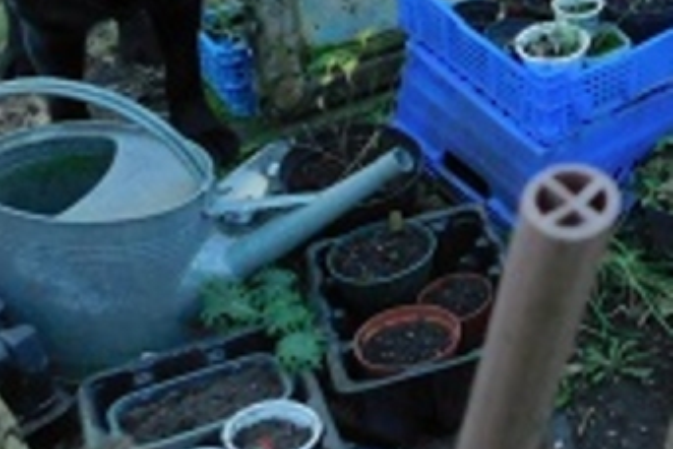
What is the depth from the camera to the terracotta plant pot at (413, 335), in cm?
297.5
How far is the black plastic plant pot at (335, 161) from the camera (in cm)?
354.3
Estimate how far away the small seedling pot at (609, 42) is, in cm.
344.9
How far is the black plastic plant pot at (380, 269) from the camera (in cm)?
315.8
